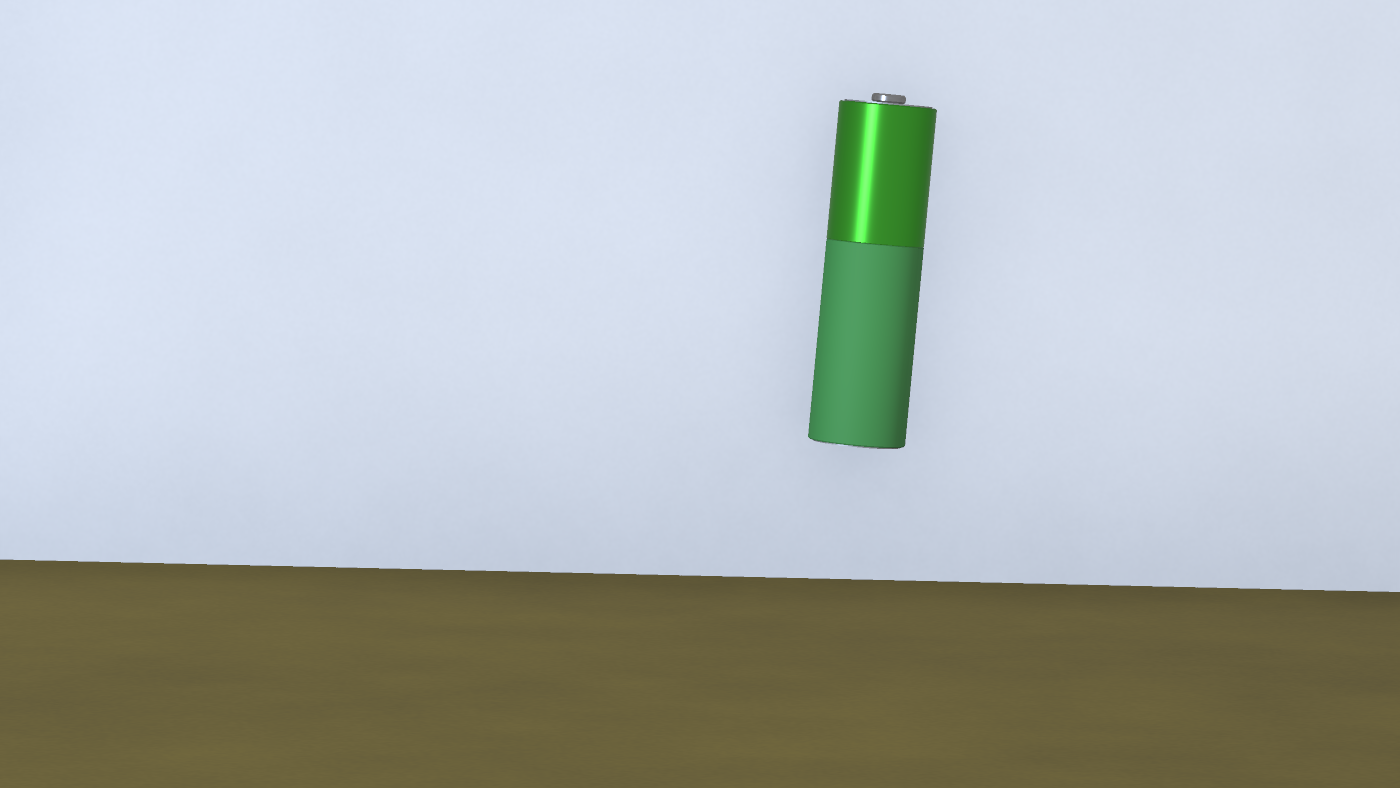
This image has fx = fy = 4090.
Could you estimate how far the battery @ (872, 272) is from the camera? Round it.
Estimated at 59 cm.
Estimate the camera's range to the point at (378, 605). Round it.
56 cm, roughly.
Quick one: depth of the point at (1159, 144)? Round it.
Maybe 60 cm.
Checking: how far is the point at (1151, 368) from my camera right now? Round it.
Around 61 cm.
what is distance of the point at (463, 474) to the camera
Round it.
61 cm.
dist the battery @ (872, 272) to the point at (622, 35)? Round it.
5 cm or so.
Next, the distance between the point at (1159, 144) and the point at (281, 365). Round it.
13 cm or so.
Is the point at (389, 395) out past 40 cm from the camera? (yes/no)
Yes.
